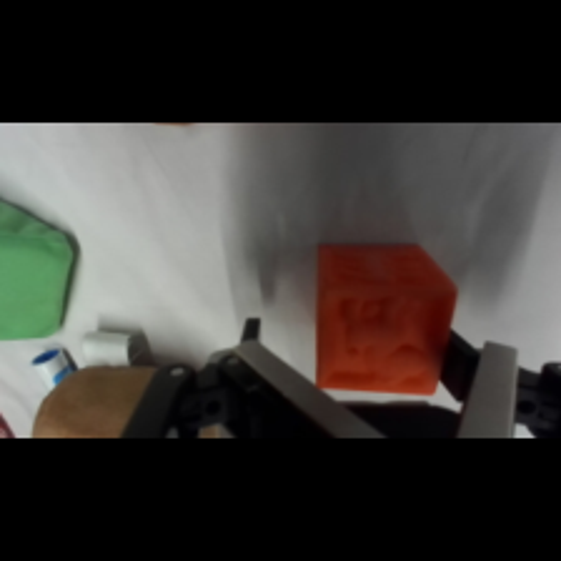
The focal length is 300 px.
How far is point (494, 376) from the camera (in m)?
0.090
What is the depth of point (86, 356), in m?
0.180
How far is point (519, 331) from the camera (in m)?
0.166
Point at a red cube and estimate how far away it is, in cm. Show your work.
Position in the image: (384, 311)
Edge pixels: (319, 320), (449, 320)
Size in the image = 449 - 319 = 130 px
Actual size ≈ 4.8 cm
Distance from the camera = focal length * actual size / size in the image = 300 * 4.8 / 130 = 11.1 cm
